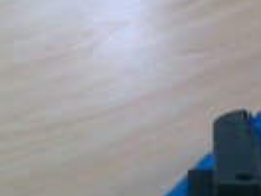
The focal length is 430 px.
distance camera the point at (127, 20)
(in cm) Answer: 31.7 centimetres
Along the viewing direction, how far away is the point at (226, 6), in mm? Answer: 338 millimetres
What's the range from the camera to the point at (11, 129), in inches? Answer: 9.4 inches
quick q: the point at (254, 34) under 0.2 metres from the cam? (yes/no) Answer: No
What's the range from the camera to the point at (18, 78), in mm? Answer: 269 millimetres
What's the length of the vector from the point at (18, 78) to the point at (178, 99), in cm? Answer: 9.5 centimetres
